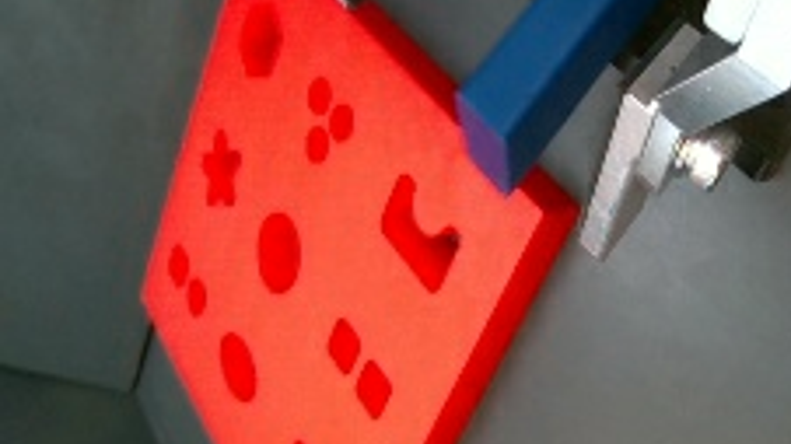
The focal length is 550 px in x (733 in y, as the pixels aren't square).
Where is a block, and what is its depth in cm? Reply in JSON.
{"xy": [516, 103], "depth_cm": 16.5}
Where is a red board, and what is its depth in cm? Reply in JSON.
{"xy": [334, 288], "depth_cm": 29.6}
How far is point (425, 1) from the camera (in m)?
0.321
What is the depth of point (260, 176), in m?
0.329
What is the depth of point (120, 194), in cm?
43.9
